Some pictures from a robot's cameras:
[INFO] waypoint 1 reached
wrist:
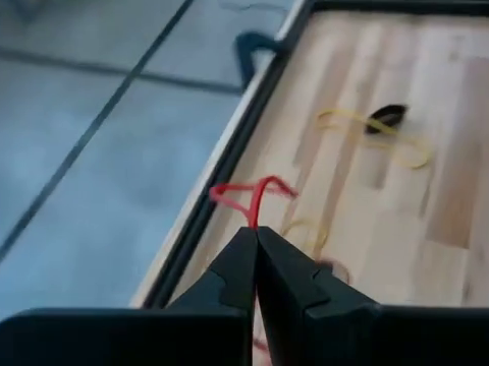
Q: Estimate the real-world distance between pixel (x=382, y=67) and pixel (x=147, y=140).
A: Approx. 1.46 meters.
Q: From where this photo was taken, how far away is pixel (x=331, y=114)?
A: Approx. 0.47 meters.
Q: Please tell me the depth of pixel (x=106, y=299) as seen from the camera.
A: Approx. 1.32 meters.
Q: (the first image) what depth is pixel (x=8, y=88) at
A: Approx. 2.31 meters.
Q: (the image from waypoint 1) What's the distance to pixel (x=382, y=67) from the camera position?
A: Approx. 0.49 meters.
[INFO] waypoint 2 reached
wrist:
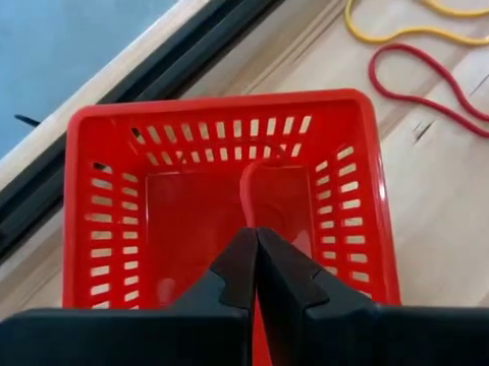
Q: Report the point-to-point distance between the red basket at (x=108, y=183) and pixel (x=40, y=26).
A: Approx. 1.04 meters.
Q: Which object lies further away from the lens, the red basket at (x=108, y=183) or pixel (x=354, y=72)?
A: Pixel (x=354, y=72).
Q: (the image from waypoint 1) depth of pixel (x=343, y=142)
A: Approx. 0.44 meters.
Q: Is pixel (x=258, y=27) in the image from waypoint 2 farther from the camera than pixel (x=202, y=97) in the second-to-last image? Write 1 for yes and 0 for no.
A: 0
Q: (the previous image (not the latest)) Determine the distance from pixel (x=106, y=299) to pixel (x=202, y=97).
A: Approx. 1.15 meters.
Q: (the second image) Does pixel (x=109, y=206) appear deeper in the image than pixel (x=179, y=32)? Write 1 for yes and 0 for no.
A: 0
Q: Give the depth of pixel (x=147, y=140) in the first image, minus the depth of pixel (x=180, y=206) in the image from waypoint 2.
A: 1.59 meters.
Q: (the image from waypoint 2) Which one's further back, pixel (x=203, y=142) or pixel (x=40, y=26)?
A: Pixel (x=40, y=26).
